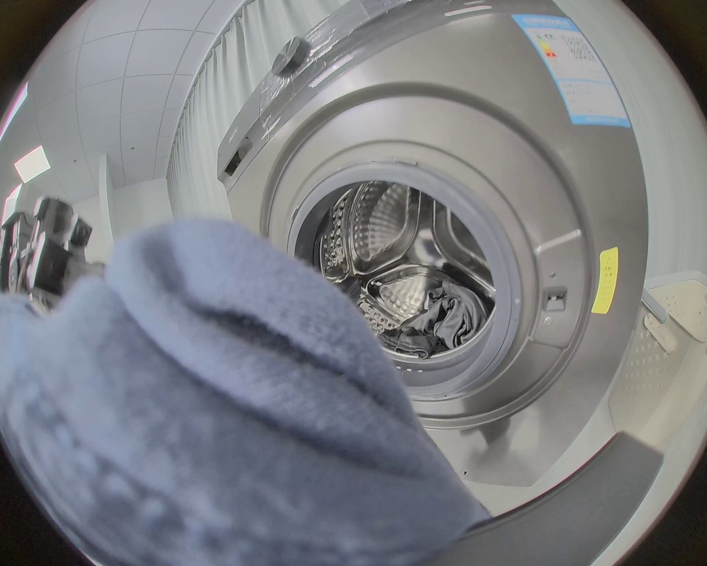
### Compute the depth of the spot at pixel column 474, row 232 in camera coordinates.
13.9 cm

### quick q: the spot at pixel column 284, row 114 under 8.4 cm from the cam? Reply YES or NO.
NO

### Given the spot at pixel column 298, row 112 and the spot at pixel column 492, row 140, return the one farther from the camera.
The spot at pixel column 298, row 112

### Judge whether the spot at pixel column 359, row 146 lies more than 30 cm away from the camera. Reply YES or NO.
NO

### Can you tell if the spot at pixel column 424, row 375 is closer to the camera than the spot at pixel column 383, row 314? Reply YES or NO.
YES

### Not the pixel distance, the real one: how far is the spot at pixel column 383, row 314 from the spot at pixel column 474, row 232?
45.2 cm

